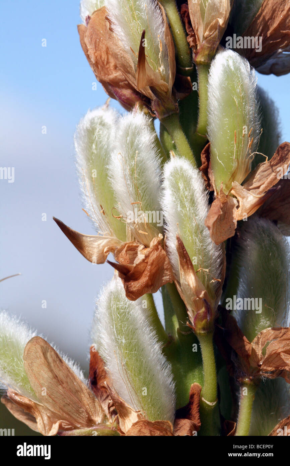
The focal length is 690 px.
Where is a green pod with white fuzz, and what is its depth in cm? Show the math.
Pixel: (189, 223)
Endpoints: (172, 158), (213, 298)
Apparent size = √((213 − 172)² + (298 − 158)²) = 146 px
Physical size ≈ 1.4 cm
Distance from the camera = focal length × physical size ÷ apparent size = 690 × 1.4 ÷ 146 = 6.6 cm
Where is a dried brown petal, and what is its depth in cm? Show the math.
Pixel: (110, 60)
Endpoints: (89, 19), (132, 107)
Apparent size = √((132 − 89)² + (107 − 19)²) = 98 px
Physical size ≈ 1.0 cm
Distance from the camera = focal length × physical size ÷ apparent size = 690 × 1.0 ÷ 98 = 7.0 cm
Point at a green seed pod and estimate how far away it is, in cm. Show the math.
Pixel: (133, 353)
Endpoints: (105, 286), (161, 419)
Apparent size = √((161 − 105)² + (419 − 286)²) = 144 px
Physical size ≈ 1.4 cm
Distance from the camera = focal length × physical size ÷ apparent size = 690 × 1.4 ÷ 144 = 6.7 cm
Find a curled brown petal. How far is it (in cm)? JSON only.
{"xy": [90, 243], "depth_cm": 7.0}
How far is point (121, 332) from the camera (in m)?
0.067
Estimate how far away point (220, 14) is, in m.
0.070
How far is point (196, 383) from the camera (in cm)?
7.0
